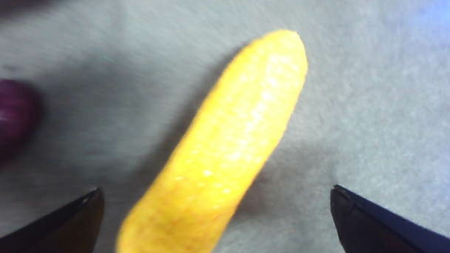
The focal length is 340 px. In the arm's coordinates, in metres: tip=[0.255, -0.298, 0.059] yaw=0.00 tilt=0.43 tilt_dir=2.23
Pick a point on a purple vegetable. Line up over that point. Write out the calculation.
Purple vegetable: at (9, 109)
Where the gripper would land: (229, 189)
Gap right in the image ≈ -0.118 m
Gap up in the image ≈ 0.038 m
Image right, in the arm's axes = (cos(yaw), sin(yaw)) = (cos(0.00), sin(0.00)) = (1.000, 0.000)
Image up, in the arm's axes = (-sin(yaw), cos(yaw)) = (0.000, 1.000)
Move = gap right * image right + gap up * image up = -0.118 * (1.000, 0.000) + 0.038 * (0.000, 1.000) = (-0.118, 0.038) m
Goal = tip + move = (0.255, -0.298) + (-0.118, 0.038) = (0.137, -0.260) m
Length of the move = sqrt((-0.118)^2 + 0.038^2) = 0.124 m
Lined up before the move (within 0.02 m)? 0.124 >= 0.02, so no
